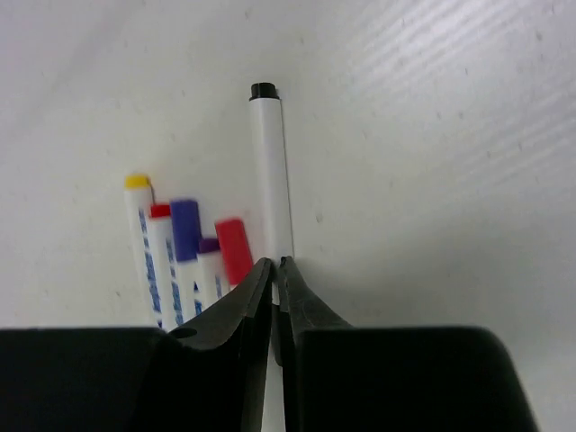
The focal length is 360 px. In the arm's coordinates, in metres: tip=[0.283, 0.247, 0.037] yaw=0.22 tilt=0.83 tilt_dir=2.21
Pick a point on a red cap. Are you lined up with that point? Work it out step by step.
Red cap: at (237, 256)
Spot straight below the gripper: (288, 258)
Error right in the picture ≈ -0.023 m
Error up in the picture ≈ 0.000 m
Picture right, in the arm's axes = (cos(yaw), sin(yaw)) = (cos(0.22), sin(0.22)) = (0.976, 0.218)
Picture up, in the arm's axes = (-sin(yaw), cos(yaw)) = (-0.218, 0.976)
Move = error right × picture right + error up × picture up = -0.023 × (0.976, 0.218) + 0.000 × (-0.218, 0.976) = (-0.022, -0.005) m
Goal = tip + move = (0.283, 0.247) + (-0.022, -0.005) = (0.261, 0.242) m
Distance to move = √((-0.022)² + (-0.005)²) = 0.023 m
Lined up (within 0.02 m)? 0.023 ≥ 0.02, so no
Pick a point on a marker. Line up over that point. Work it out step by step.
Marker: at (139, 198)
Spot straight below the gripper: (288, 258)
Error right in the picture ≈ -0.080 m
Error up in the picture ≈ 0.026 m
Picture right, in the arm's axes = (cos(yaw), sin(yaw)) = (cos(0.22), sin(0.22)) = (0.976, 0.218)
Picture up, in the arm's axes = (-sin(yaw), cos(yaw)) = (-0.218, 0.976)
Move = error right × picture right + error up × picture up = -0.080 × (0.976, 0.218) + 0.026 × (-0.218, 0.976) = (-0.084, 0.008) m
Goal = tip + move = (0.283, 0.247) + (-0.084, 0.008) = (0.199, 0.255) m
Distance to move = √((-0.084)² + 0.008²) = 0.084 m
Lined up before moving (within 0.02 m)? 0.084 ≥ 0.02, so no
